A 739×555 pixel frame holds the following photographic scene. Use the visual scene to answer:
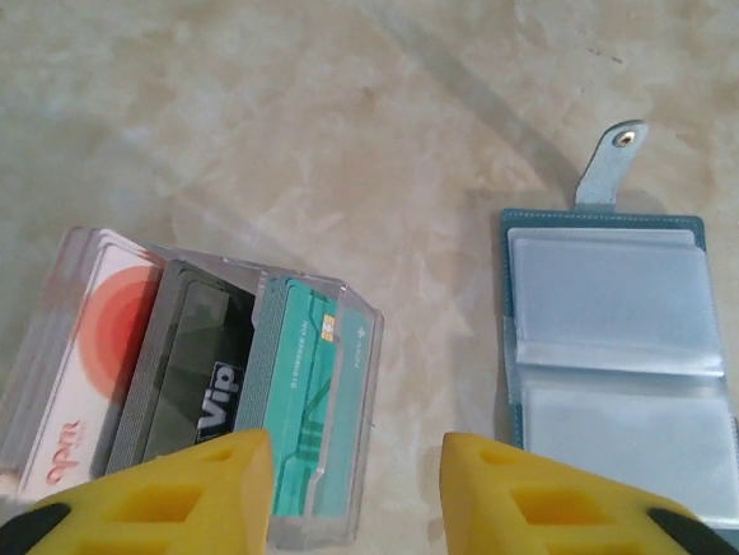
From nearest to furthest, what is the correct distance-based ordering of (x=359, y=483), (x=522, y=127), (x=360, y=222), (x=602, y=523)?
(x=602, y=523), (x=359, y=483), (x=360, y=222), (x=522, y=127)

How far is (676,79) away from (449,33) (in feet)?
0.455

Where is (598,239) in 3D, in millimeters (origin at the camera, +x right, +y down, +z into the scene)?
(116, -19, 256)

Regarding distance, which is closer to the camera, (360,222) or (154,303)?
(154,303)

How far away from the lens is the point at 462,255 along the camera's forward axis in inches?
10.35

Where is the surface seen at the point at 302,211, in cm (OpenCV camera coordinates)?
(-3.7, -3.6, 27.1)

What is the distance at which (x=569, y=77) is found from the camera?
30.4 cm

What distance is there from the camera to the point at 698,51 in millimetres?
311

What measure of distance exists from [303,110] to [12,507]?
0.249 metres

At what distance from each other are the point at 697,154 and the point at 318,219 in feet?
0.709

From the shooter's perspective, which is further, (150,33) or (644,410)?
(150,33)

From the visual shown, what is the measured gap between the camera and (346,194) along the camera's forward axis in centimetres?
27.5

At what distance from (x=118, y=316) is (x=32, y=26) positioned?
0.263 meters

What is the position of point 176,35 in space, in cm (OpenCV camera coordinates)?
(-12.5, -15.6, 31.5)

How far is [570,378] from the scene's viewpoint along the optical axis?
0.758ft

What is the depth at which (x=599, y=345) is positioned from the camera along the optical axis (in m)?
0.237

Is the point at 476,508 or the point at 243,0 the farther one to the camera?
the point at 243,0

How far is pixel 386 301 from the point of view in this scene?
25.4 cm

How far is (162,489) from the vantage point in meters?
0.071

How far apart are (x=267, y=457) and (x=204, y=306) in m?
0.114

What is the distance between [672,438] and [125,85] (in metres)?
0.350

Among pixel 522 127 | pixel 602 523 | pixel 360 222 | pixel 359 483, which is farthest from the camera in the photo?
pixel 522 127

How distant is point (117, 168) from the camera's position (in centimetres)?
28.0
